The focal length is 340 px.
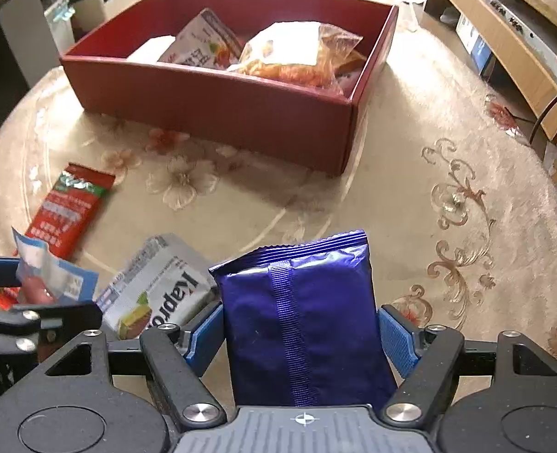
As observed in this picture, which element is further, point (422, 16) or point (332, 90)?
point (422, 16)

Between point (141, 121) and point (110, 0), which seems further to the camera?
point (110, 0)

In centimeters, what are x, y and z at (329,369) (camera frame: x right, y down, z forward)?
(1.8, 5.3, 11.8)

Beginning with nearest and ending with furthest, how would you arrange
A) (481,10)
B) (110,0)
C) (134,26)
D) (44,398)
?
1. (44,398)
2. (134,26)
3. (481,10)
4. (110,0)

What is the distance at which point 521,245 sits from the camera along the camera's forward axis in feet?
0.674

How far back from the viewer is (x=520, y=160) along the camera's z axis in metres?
0.245

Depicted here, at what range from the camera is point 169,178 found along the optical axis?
9.64 inches

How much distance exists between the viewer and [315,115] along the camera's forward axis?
19.9 cm

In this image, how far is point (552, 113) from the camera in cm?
27.3

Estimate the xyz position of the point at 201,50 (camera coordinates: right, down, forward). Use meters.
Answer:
(-0.067, -0.149, 0.260)

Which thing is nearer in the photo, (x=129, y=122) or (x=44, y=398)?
(x=44, y=398)

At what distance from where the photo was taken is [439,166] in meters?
0.243

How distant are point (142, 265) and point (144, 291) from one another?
0.017m

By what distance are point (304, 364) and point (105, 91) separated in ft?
0.889

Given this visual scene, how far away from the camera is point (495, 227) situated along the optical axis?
0.214m

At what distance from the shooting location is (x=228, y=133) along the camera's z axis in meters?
0.246

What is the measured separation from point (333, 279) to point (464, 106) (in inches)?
10.08

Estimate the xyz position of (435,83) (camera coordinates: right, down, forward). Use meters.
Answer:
(0.154, -0.144, 0.297)

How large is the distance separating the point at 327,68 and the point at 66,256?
22.1 centimetres

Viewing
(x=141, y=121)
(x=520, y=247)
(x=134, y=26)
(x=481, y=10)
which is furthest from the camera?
(x=481, y=10)

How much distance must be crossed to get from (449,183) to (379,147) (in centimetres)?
6.1

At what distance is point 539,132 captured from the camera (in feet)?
1.572

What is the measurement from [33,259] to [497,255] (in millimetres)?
280
